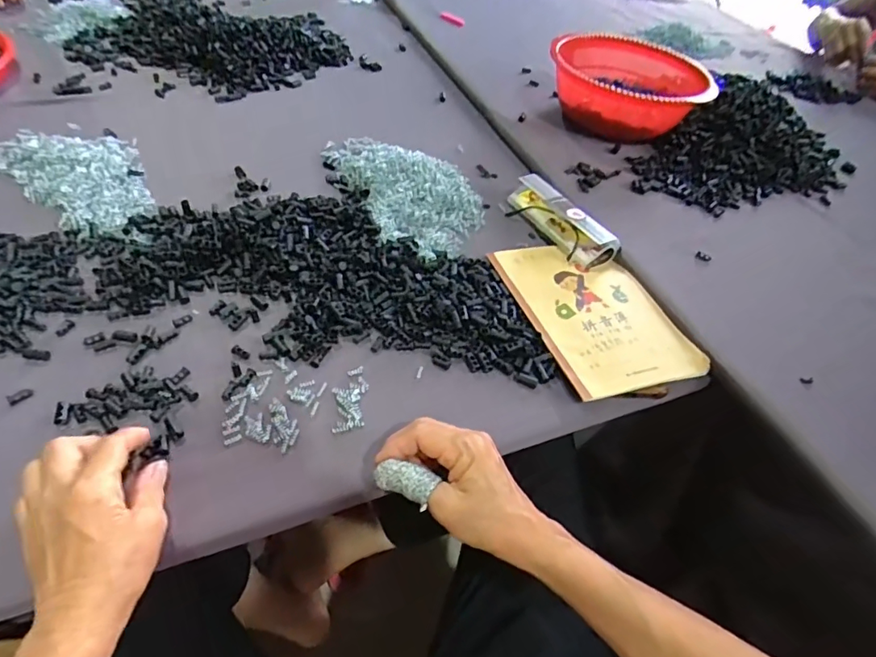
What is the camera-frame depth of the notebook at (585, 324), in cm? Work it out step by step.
Opposite edges: (488, 256), (707, 373)
True size parallel to the image plane ≈ 25.4 cm
Size in pixels = √((707 − 488)² + (373 − 256)²) = 248 px
Focal length ≈ 520 px
Distance = focal length × true size ÷ size in pixels = 520 × 25.4 ÷ 248 = 53.3 cm
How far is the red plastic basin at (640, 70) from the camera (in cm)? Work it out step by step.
Opposite edges: (556, 89), (719, 90)
True size parallel to the image plane ≈ 25.0 cm
Size in pixels = √((719 − 556)² + (90 − 89)²) = 163 px
Distance = focal length × true size ÷ size in pixels = 520 × 25.0 ÷ 163 = 79.8 cm
